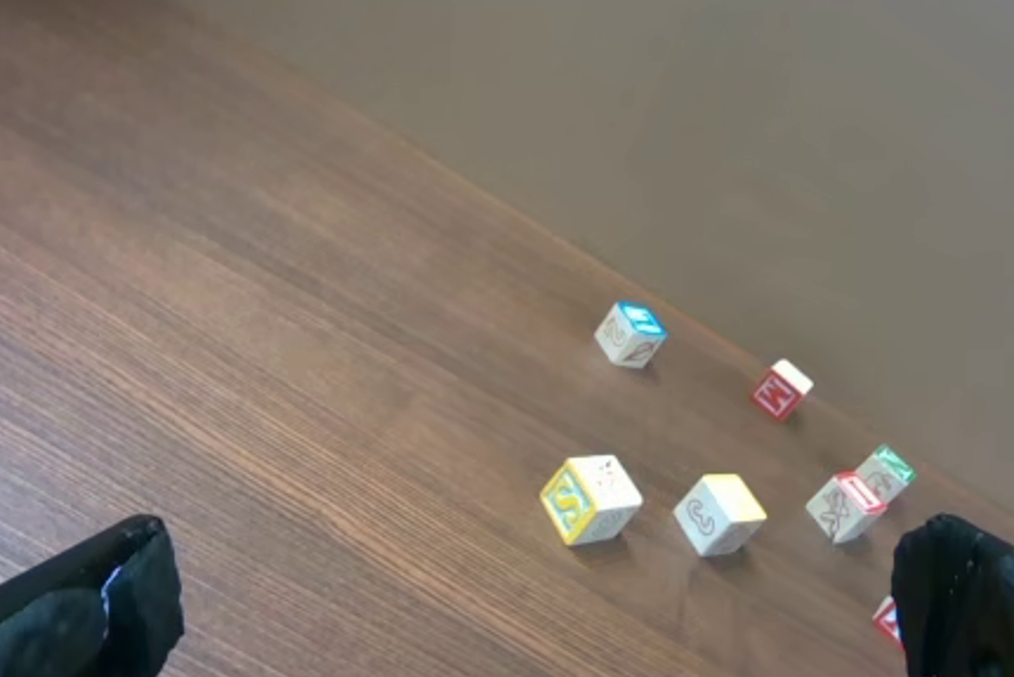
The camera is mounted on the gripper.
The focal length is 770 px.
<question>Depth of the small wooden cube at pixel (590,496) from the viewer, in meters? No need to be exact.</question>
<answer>0.34 m</answer>
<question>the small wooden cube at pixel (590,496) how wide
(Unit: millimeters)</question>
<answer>39 mm</answer>
